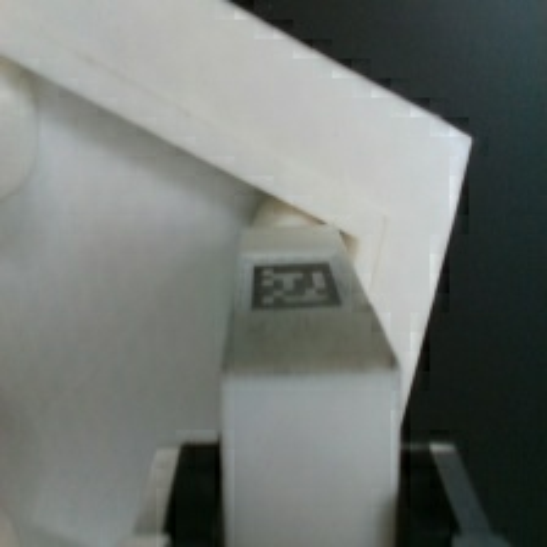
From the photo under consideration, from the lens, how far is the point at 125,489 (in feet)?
0.571

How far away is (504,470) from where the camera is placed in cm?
17.3

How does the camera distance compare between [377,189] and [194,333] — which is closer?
[377,189]

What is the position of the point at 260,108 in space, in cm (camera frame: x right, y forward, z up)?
(-0.5, 11.7, 2.8)

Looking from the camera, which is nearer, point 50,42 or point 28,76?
point 50,42

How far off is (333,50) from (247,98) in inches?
1.61

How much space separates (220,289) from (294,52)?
2.52 inches

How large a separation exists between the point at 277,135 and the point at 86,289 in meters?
0.089

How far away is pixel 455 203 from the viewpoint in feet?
0.405

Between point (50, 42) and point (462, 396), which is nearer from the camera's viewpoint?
point (50, 42)

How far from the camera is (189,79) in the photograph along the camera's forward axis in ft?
0.381

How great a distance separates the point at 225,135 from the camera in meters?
0.119

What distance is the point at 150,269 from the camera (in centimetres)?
15.4

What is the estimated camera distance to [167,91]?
0.117m

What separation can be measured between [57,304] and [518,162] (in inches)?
7.25

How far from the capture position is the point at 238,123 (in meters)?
0.118

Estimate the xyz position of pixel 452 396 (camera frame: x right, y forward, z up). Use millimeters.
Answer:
(75, 167, -31)

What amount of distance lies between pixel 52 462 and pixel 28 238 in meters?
0.059

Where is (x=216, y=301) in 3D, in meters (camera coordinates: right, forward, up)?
(-0.025, 0.156, -0.007)

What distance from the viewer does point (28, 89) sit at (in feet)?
0.446

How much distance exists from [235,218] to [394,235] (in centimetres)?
6.0

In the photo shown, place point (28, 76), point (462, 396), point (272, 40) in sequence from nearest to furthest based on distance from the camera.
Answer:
point (272, 40) < point (28, 76) < point (462, 396)

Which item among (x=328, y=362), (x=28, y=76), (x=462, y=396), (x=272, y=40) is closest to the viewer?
(x=328, y=362)
